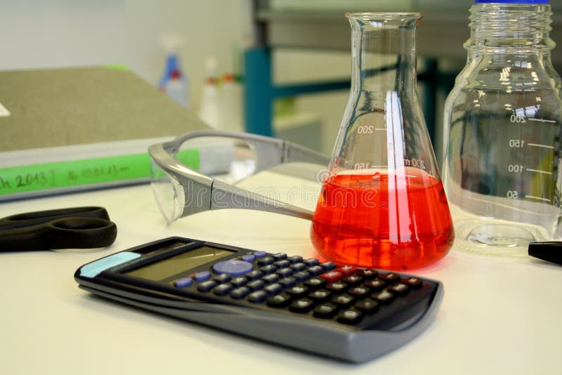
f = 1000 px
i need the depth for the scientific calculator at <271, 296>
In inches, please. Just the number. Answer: 16.5
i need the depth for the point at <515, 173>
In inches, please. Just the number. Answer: 20.4
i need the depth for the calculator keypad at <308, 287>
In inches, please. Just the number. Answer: 16.8
